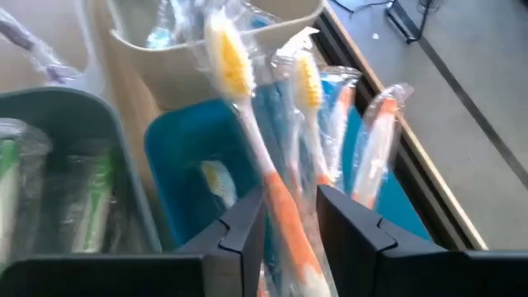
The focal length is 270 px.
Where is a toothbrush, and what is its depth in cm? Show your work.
Pixel: (376, 151)
Edges: (364, 148), (389, 155)
Apparent size = √((389 - 364)² + (155 - 148)²) = 26 px
Actual size ≈ 1.5 cm
Depth = focal length × actual size / apparent size = 270 × 1.5 / 26 = 15.6 cm
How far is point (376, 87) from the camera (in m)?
0.24
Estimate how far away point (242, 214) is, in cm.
7.6
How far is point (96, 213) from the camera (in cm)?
15.9
